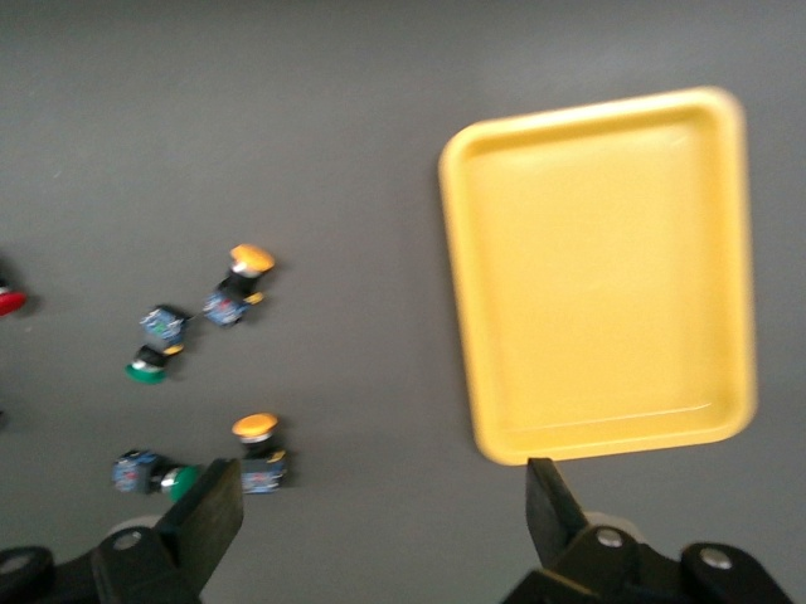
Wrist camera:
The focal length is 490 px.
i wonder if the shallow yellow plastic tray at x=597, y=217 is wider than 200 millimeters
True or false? True.
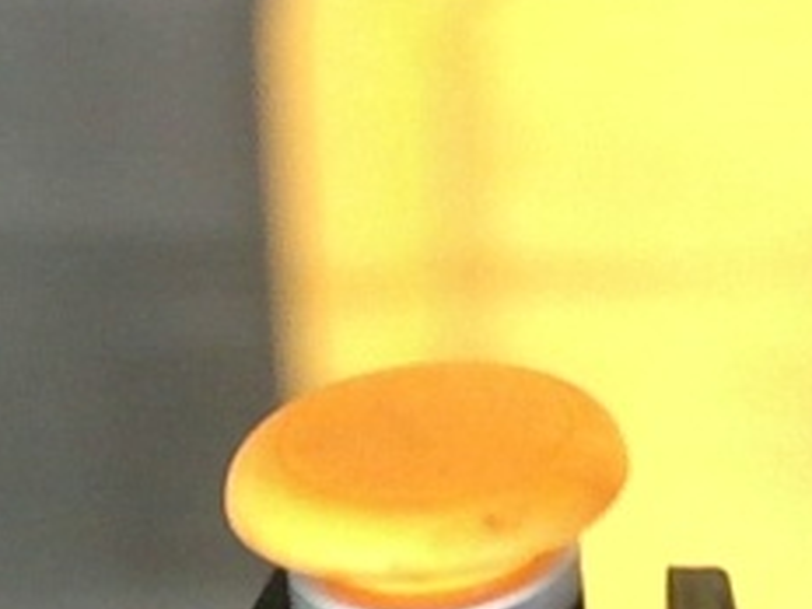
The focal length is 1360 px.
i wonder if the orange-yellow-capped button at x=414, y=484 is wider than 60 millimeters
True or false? False.
